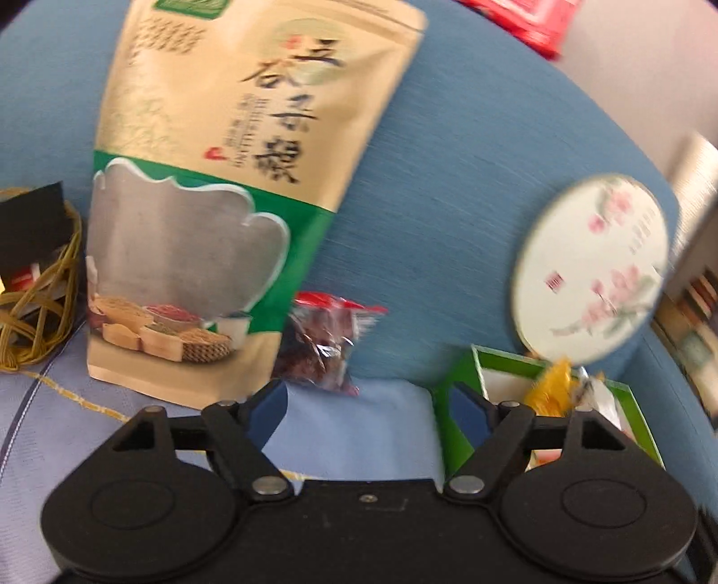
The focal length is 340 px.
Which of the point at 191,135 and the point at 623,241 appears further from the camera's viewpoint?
the point at 623,241

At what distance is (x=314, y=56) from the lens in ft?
0.463

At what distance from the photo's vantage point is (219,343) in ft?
0.613

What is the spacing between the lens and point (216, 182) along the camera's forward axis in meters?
0.147

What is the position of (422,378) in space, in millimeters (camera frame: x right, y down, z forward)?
(50, 66, 306)

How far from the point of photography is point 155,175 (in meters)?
0.134

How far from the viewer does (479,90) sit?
20.3 cm

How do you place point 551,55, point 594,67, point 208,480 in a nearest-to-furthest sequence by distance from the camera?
1. point 208,480
2. point 551,55
3. point 594,67

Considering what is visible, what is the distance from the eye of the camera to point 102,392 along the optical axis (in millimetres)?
168

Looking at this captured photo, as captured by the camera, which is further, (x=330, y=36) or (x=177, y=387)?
(x=177, y=387)

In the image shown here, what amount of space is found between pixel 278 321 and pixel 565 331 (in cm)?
26.3

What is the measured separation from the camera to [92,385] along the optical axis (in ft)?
0.546

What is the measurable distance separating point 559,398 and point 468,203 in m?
0.190

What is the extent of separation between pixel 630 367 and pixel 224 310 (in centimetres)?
48.4

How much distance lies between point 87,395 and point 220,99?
0.661 feet

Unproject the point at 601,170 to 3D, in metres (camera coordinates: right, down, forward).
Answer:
(0.223, -0.132, 0.245)

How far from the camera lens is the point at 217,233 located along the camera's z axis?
160mm

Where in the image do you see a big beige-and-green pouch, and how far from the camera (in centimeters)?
(215, 202), 15.1 centimeters
